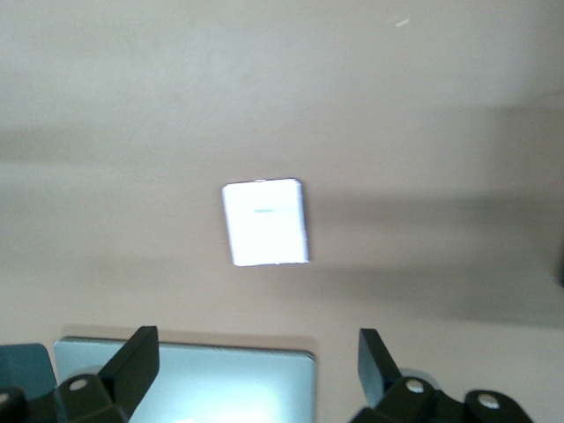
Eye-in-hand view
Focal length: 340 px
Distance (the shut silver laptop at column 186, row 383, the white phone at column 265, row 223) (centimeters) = 21.6
